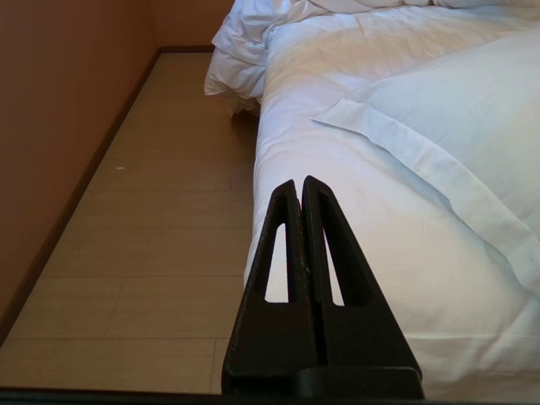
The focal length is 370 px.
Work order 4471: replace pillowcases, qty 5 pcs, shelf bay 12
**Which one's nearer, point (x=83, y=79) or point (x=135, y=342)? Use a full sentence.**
Checking point (x=83, y=79) against point (x=135, y=342), the one with less depth is point (x=135, y=342).

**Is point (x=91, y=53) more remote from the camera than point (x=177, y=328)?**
Yes.

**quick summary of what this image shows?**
A black two-finger gripper is pointed at the side of a bed with white bedding, next to a narrow strip of wood-look floor.

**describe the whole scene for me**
The camera looks past a closed black gripper at a bed made up in white, with rumpled bedding toward the far end. To the left is a strip of tan plank-style flooring that runs along a brownish-orange wall with a dark baseboard.

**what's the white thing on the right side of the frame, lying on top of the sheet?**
It looks like a white pillow with a flat fabric border.

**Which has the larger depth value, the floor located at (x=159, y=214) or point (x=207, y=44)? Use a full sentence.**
Of the floor located at (x=159, y=214) and point (x=207, y=44), the one farther from the camera is point (x=207, y=44).

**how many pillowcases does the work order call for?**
5 pcs

